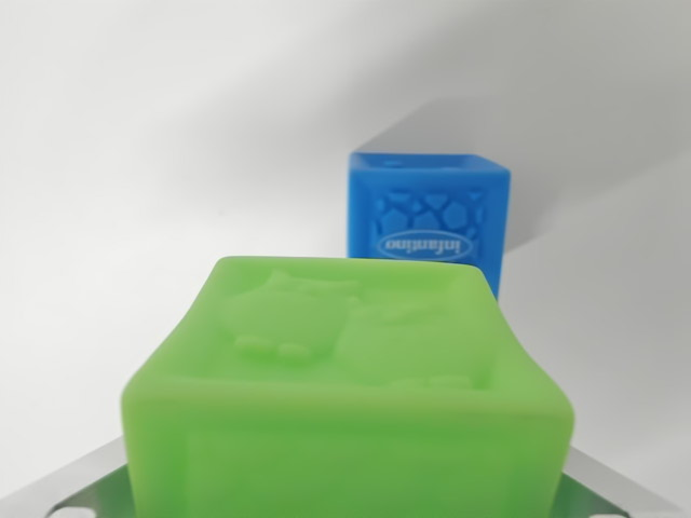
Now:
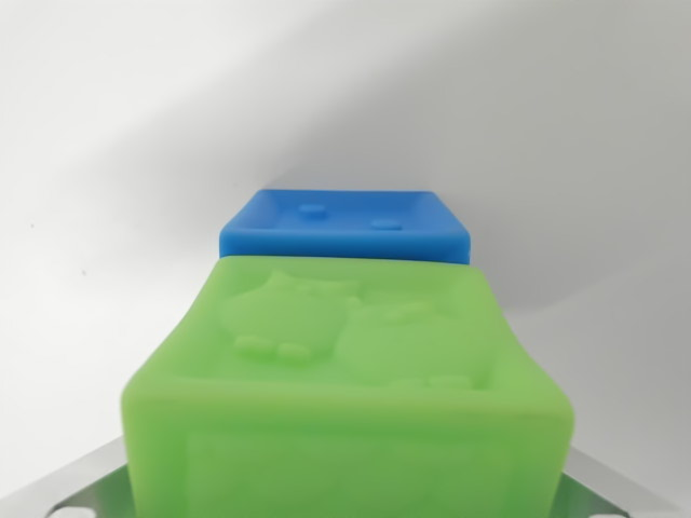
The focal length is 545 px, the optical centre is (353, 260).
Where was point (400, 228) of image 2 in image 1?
[462, 169]
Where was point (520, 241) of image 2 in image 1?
[537, 191]
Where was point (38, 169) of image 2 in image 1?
[195, 136]
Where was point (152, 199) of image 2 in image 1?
[275, 158]
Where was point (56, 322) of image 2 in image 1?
[199, 249]
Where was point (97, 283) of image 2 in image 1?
[231, 220]
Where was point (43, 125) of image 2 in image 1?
[202, 105]
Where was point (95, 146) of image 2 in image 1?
[237, 120]
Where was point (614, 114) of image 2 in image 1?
[605, 100]
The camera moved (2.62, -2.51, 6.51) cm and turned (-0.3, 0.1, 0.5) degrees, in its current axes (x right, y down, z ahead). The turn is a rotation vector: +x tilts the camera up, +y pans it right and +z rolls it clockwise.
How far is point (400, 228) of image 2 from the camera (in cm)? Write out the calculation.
Same point in image 1: (462, 169)
Lens distortion: small
Corrected for the turn = (462, 169) rotated by (0.3, -0.1, -0.5) degrees = (460, 165)
Parallax in y = 165 − 228 = -63 px
Pixels from centre = 165 − 260 = -95 px
Depth = (focal length × move down − pixels from centre × move ahead) / parallax = (545 × (-2.51) − (-95) × 6.51) / (-63) = (-1367.95 − (-618.45)) / (-63) = -749.5 / (-63) = 11.9 cm
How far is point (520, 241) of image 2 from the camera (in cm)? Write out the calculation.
Same point in image 1: (537, 191)
Lens distortion: small
Corrected for the turn = (537, 191) rotated by (0.3, -0.1, -0.5) degrees = (535, 187)
Parallax in y = 187 − 241 = -54 px
Pixels from centre = 187 − 260 = -73 px
Depth = (focal length × move down − pixels from centre × move ahead) / parallax = (545 × (-2.51) − (-73) × 6.51) / (-54) = (-1367.95 − (-475.23)) / (-54) = -892.72 / (-54) = 16.5 cm
